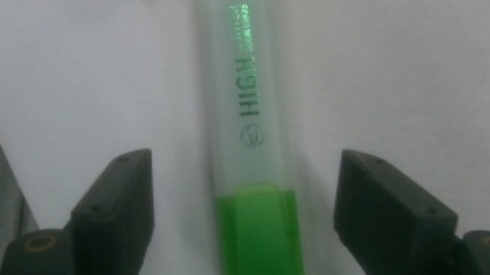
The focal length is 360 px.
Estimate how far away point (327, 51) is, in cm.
12.7
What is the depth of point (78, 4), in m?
0.135
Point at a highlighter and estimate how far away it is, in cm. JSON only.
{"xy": [248, 117], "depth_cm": 11.0}
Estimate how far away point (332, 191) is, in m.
0.119
